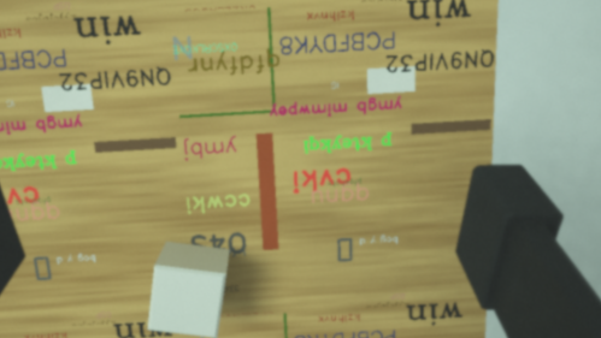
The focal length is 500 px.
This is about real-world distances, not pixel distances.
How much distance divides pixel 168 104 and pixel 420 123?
0.462ft

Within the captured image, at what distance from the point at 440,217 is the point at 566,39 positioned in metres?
0.119

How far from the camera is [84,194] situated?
0.898ft

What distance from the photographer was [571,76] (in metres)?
0.284

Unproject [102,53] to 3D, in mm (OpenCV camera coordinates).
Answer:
(-105, -62, 259)

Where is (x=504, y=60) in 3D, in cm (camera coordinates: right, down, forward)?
(11.1, -6.0, 27.9)

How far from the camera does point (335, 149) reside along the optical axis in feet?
0.922

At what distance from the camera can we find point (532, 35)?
0.277 meters

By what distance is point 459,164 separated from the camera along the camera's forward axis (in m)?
0.289

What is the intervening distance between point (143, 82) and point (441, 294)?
213 millimetres

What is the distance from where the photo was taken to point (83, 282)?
0.284m

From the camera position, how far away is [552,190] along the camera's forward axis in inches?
11.72

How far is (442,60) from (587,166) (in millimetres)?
107

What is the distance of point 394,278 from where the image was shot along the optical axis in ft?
0.987

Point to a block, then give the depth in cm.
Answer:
[188,289], 25.2 cm
